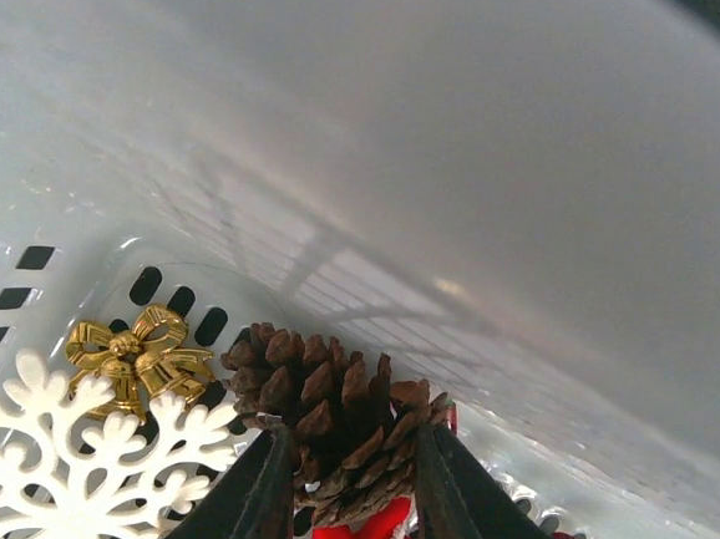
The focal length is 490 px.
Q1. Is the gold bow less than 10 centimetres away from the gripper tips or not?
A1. Yes

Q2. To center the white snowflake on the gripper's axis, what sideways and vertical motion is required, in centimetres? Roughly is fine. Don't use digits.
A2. Left by six centimetres, down by two centimetres

